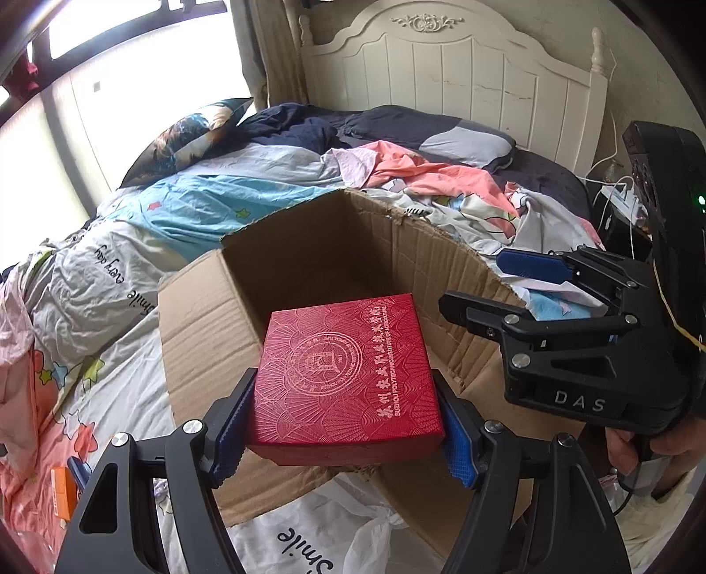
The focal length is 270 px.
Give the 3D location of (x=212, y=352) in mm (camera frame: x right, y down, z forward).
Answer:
(-91, 34, 172)

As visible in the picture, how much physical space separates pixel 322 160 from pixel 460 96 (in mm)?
739

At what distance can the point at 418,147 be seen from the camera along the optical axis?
2.431ft

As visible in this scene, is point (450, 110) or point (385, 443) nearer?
point (385, 443)

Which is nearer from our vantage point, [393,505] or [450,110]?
[393,505]

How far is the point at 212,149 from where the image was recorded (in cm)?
60.6

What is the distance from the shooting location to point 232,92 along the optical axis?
3.322ft

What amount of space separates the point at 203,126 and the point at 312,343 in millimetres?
698

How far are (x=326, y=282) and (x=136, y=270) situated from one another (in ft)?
1.235

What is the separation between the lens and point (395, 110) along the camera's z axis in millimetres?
866

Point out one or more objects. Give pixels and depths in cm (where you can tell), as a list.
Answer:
- open cardboard box (308, 261): 34.1 cm
- flat red gift box (347, 375): 9.6 cm
- white headboard (441, 74)
- white plastic bag (353, 530): 20.1 cm

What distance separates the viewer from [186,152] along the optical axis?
0.567 metres

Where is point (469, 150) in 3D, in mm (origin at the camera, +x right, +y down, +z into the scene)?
(385, -462, 668)

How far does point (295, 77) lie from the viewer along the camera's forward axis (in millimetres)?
1111

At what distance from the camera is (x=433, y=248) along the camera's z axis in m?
0.237

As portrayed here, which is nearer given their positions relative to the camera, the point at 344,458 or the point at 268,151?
the point at 344,458

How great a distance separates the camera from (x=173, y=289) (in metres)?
0.223

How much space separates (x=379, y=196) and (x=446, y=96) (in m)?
0.791
